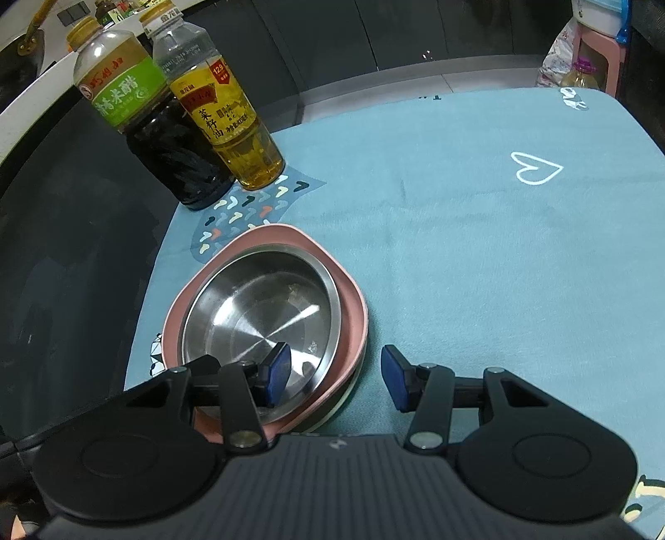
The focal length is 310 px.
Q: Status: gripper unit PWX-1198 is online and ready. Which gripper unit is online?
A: The gripper unit online is PWX-1198.
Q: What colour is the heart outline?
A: White
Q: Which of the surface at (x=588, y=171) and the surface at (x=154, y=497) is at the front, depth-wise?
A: the surface at (x=154, y=497)
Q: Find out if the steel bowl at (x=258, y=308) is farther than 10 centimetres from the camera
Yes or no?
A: yes
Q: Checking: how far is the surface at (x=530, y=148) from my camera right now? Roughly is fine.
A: 22 centimetres
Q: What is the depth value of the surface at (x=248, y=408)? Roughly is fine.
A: 7 centimetres
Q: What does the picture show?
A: A black two-fingered gripper is over a table with a blue cloth, where nested bowls sit near two bottles of dark and golden liquid.
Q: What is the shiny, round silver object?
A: It is a metal bowl.
